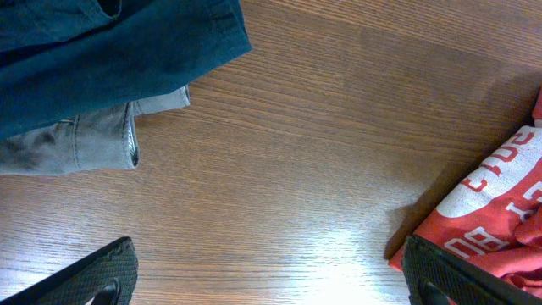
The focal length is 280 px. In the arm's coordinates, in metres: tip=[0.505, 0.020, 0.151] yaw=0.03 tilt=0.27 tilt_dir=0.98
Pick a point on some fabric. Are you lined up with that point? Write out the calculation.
Fabric: at (89, 142)
Where the gripper would land: (243, 149)
Offset right in the image ≈ -0.105 m
Offset up in the image ≈ 0.018 m
Image right, in the arm's axes = (cos(yaw), sin(yaw)) = (cos(0.03), sin(0.03)) = (1.000, 0.030)
Image up, in the arm's axes = (-sin(yaw), cos(yaw)) = (-0.030, 1.000)
Move = offset right · image right + offset up · image up = -0.105 · (1.000, 0.030) + 0.018 · (-0.030, 1.000) = (-0.106, 0.015) m
Target = tip + move = (0.505, 0.020) + (-0.106, 0.015) = (0.399, 0.035) m
Distance to move = √((-0.106)² + 0.015²) = 0.107 m
Lined up (within 0.02 m)? 0.107 ≥ 0.02, so no
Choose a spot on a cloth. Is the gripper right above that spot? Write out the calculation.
Cloth: at (483, 224)
Where the gripper would land: (243, 149)
Offset right in the image ≈ 0.235 m
Offset up in the image ≈ -0.077 m
Image right, in the arm's axes = (cos(yaw), sin(yaw)) = (cos(0.03), sin(0.03)) = (1.000, 0.030)
Image up, in the arm's axes = (-sin(yaw), cos(yaw)) = (-0.030, 1.000)
Move = offset right · image right + offset up · image up = 0.235 · (1.000, 0.030) + (-0.077) · (-0.030, 1.000) = (0.237, -0.070) m
Target = tip + move = (0.505, 0.020) + (0.237, -0.070) = (0.742, -0.050) m
Distance to move = √(0.237² + (-0.070)²) = 0.247 m
Lined up (within 0.02 m)? 0.247 ≥ 0.02, so no
